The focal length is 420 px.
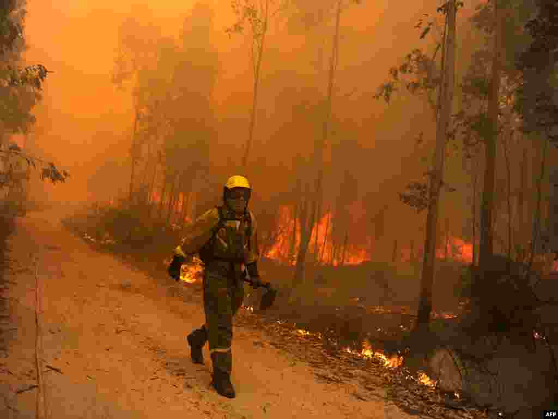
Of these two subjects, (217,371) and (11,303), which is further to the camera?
(11,303)

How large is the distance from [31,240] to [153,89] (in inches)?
808

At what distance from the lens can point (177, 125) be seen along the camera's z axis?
32.5 m

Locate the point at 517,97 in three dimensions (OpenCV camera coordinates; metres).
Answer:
(12.49, -5.85, 22.06)

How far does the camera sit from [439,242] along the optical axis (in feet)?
129

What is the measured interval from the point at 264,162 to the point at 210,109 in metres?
6.34

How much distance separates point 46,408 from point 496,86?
1239 centimetres

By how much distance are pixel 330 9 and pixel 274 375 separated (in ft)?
54.9

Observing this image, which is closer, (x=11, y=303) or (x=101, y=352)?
(x=101, y=352)

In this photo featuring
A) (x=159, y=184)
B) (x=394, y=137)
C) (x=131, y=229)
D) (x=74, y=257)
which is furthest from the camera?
(x=159, y=184)

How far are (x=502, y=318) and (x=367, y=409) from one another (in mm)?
4312

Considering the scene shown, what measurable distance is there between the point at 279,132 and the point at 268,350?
96.8 ft

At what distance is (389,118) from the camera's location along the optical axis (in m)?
41.1

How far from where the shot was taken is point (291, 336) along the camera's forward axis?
807 cm

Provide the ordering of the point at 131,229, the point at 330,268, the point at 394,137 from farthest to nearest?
the point at 394,137 > the point at 330,268 > the point at 131,229

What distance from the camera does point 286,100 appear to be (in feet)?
106

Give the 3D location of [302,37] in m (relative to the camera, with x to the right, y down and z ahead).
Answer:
(1.65, -11.92, 29.36)

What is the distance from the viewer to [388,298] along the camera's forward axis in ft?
59.7

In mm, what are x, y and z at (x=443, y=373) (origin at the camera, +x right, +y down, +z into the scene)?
(2500, 2492, 6402)

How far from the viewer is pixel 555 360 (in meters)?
6.35

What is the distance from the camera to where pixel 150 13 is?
33.1m

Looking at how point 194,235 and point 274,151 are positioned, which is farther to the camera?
point 274,151

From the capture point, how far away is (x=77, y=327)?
5.89 metres
